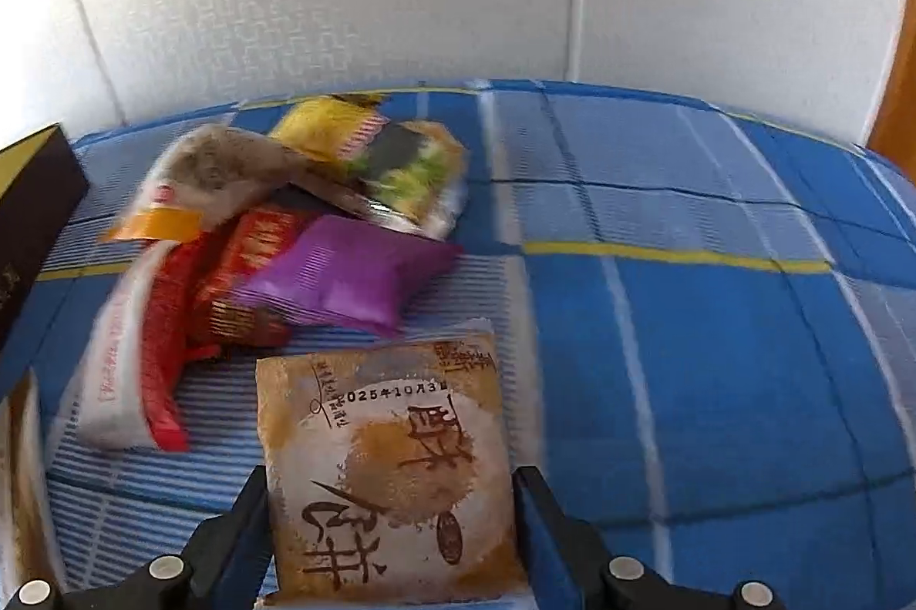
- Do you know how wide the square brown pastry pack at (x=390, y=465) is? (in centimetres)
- about 5.5 centimetres
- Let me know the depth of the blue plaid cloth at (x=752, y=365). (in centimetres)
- about 12.5 centimetres
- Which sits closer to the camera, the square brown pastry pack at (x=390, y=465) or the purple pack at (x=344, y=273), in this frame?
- the square brown pastry pack
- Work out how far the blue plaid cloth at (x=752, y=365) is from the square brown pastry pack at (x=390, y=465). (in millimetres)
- about 122 millimetres
